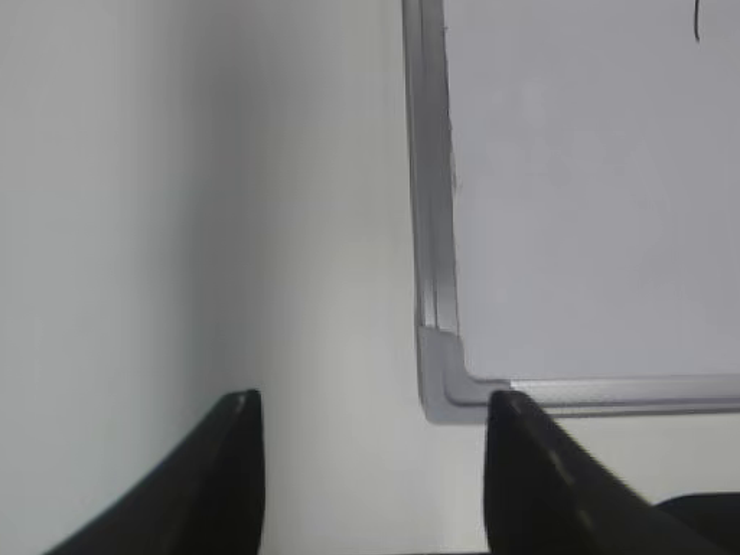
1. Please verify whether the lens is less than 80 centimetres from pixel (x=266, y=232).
Yes
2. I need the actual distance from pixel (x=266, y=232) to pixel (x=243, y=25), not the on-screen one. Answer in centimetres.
10.4 centimetres
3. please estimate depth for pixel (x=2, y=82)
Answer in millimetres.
349 millimetres
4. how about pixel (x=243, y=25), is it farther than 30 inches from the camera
No
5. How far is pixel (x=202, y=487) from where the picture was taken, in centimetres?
8.8 centimetres
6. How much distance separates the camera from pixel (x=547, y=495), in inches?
3.6 inches
